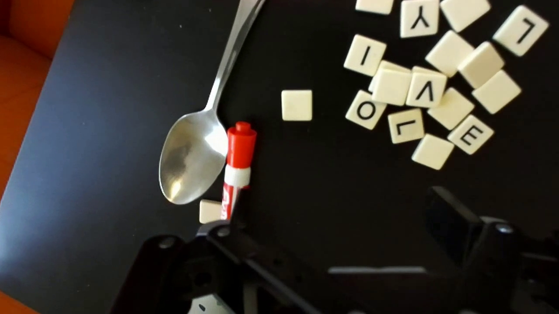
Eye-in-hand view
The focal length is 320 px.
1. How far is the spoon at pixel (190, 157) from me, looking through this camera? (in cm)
Around 21 cm.
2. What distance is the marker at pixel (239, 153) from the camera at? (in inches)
About 8 in.
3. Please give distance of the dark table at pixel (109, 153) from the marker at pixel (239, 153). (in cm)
Around 10 cm, point to point.
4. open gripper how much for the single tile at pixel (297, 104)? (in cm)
Close to 2 cm.
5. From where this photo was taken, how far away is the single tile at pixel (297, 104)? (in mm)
Its depth is about 198 mm.
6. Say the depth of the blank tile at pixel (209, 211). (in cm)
I'd estimate 23 cm.
